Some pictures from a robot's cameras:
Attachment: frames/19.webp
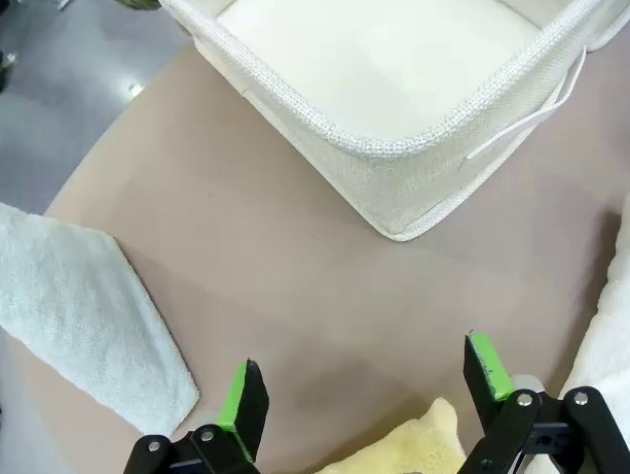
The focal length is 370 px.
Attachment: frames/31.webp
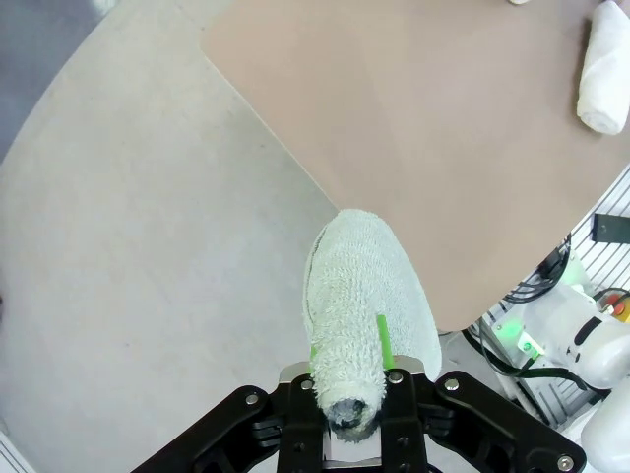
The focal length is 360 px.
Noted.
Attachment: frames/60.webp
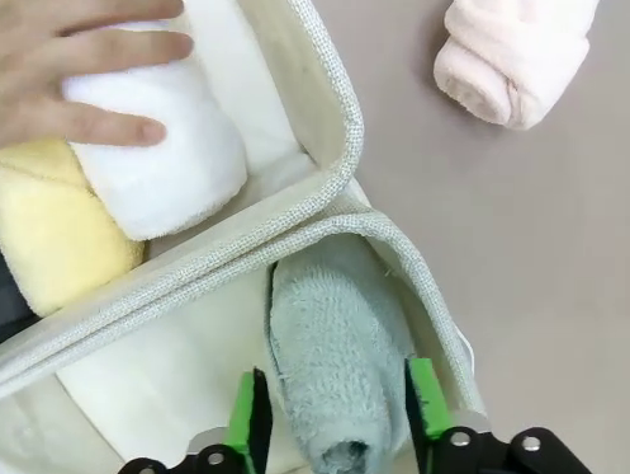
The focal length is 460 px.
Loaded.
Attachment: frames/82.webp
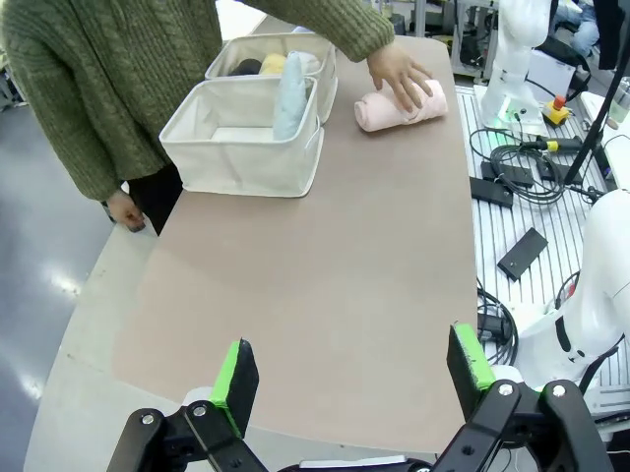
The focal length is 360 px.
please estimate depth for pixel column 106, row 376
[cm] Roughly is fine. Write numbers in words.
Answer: one hundred thirty-six centimetres
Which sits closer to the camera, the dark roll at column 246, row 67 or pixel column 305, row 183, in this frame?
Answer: pixel column 305, row 183
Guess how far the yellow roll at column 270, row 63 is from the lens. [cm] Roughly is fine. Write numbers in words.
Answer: eighty-six centimetres
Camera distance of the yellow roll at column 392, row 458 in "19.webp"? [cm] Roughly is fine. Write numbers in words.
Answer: sixteen centimetres
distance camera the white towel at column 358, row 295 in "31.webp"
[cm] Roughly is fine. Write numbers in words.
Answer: fifteen centimetres
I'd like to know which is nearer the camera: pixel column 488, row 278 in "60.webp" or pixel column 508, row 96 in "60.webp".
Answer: pixel column 508, row 96 in "60.webp"
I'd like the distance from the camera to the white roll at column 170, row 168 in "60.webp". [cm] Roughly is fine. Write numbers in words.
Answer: twenty-one centimetres
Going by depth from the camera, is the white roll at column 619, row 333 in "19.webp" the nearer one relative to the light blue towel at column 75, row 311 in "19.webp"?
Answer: yes
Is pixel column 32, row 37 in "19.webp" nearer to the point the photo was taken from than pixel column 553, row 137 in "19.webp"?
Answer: no
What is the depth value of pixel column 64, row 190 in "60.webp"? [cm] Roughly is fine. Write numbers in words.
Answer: twenty-one centimetres
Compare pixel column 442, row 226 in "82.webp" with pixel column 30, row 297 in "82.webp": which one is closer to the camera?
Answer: pixel column 442, row 226 in "82.webp"
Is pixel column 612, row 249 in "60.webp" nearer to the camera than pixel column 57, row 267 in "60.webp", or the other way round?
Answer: pixel column 57, row 267 in "60.webp"
